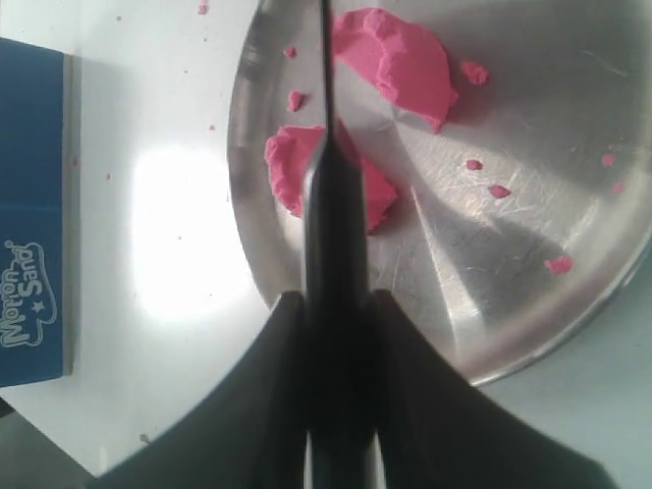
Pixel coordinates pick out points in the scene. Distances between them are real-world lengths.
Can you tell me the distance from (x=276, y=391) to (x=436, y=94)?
185 mm

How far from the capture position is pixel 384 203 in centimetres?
24.8

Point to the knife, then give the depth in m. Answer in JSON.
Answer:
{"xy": [327, 205], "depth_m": 0.111}

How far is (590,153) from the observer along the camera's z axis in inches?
7.38

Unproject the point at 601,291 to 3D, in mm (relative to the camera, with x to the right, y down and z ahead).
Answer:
(98, 25, 179)

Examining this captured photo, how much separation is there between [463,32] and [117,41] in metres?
0.435

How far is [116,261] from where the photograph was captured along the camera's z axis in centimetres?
49.0

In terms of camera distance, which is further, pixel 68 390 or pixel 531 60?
pixel 68 390

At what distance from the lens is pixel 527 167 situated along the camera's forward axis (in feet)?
0.668

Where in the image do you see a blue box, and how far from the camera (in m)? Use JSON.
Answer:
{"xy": [31, 205], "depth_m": 0.568}

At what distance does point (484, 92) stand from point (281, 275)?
5.93 inches

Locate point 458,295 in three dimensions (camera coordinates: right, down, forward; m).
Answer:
(0.058, 0.032, 0.219)

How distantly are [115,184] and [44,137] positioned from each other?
15.1 cm

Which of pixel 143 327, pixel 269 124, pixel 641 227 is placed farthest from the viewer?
pixel 143 327

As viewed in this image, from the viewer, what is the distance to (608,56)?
184 mm

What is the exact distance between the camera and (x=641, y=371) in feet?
0.558

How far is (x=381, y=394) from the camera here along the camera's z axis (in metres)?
0.078

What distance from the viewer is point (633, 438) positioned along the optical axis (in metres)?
0.170

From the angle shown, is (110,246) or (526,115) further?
(110,246)
